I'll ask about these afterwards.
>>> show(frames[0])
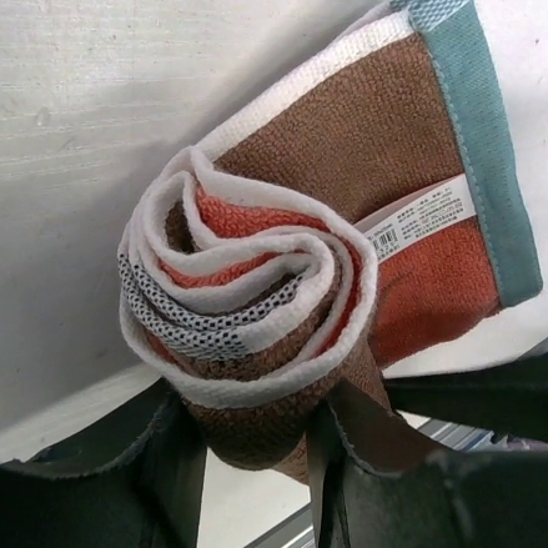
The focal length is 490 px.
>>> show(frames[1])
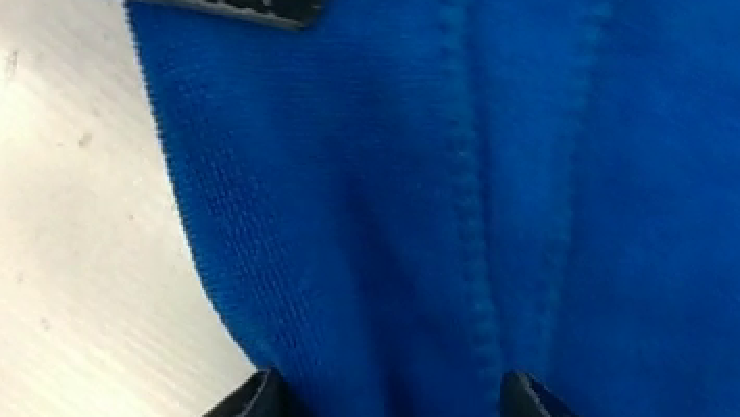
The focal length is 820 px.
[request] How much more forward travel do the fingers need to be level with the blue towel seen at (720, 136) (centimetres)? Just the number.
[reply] 3.8
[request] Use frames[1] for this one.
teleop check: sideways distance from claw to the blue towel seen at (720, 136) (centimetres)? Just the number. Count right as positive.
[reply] 6.1
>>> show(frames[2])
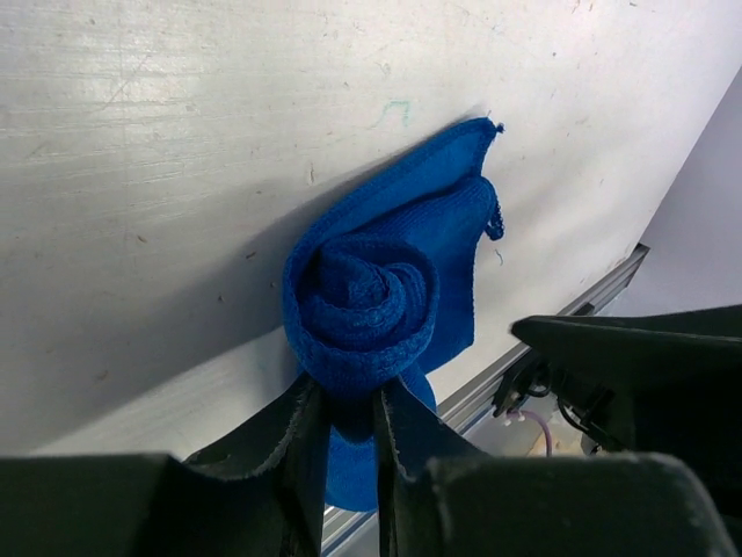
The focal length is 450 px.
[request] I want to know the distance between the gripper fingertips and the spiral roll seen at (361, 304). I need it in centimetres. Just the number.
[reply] 2.9
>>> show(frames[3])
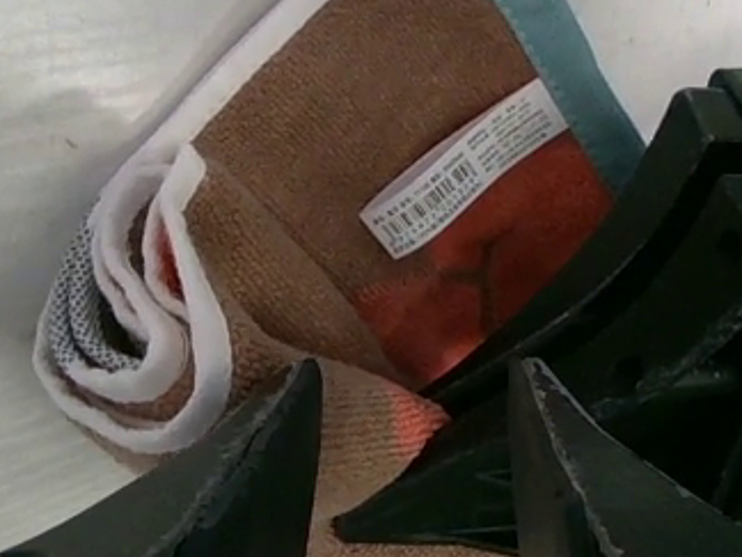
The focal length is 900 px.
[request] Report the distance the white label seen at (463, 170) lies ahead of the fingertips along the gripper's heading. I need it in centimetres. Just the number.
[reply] 8.1
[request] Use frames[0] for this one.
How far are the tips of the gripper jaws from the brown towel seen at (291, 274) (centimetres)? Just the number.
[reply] 5.0
